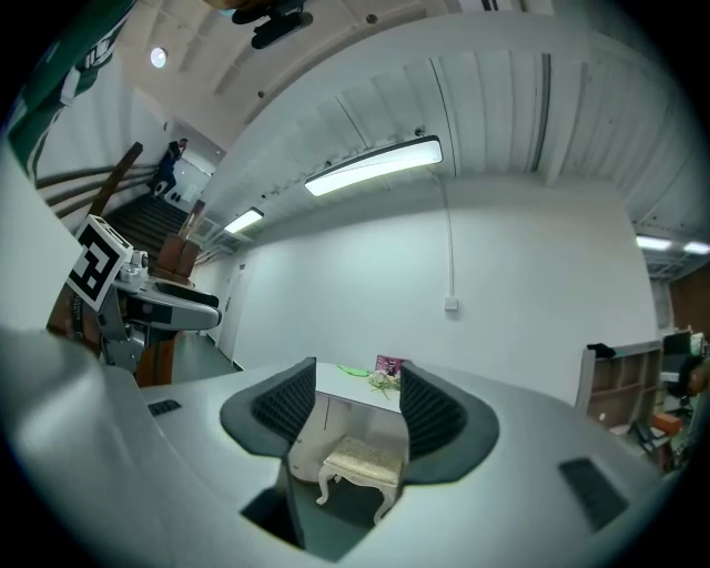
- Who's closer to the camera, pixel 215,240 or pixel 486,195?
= pixel 486,195
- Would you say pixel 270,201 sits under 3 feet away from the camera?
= Nope.
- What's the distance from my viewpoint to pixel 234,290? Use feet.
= 9.2
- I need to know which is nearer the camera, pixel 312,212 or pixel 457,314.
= pixel 457,314
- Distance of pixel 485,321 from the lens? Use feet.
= 2.9
